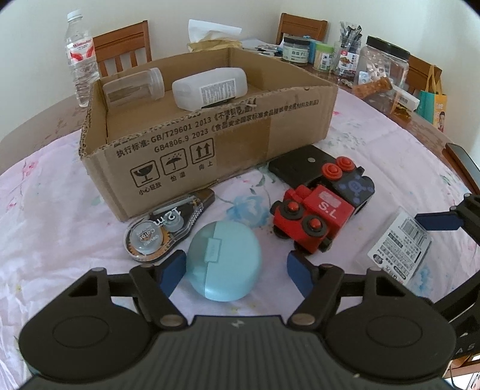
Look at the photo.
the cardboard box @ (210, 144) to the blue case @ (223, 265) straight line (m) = 0.09
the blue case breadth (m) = 0.05
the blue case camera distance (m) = 0.13
